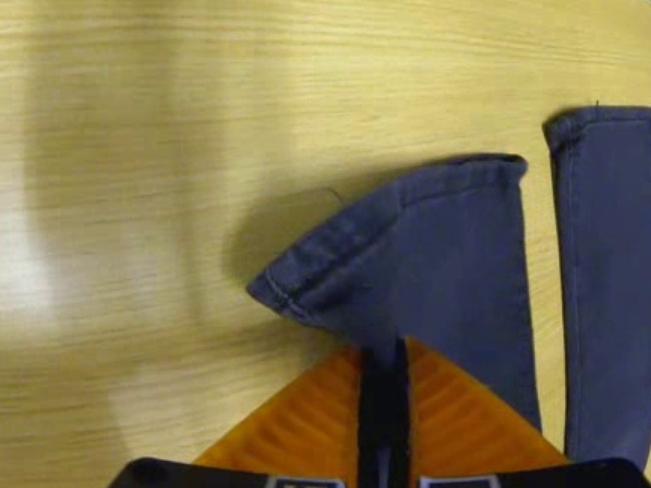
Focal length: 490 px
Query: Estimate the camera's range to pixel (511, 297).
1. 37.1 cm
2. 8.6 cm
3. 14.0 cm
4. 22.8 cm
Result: 4.
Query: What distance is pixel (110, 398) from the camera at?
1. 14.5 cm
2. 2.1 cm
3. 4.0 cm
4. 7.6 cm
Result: 1.
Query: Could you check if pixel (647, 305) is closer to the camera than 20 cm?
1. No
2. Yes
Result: 1.
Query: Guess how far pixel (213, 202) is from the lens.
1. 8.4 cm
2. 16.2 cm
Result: 2.
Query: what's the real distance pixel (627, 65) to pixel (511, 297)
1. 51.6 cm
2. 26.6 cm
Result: 2.
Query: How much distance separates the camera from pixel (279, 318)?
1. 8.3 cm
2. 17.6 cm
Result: 2.
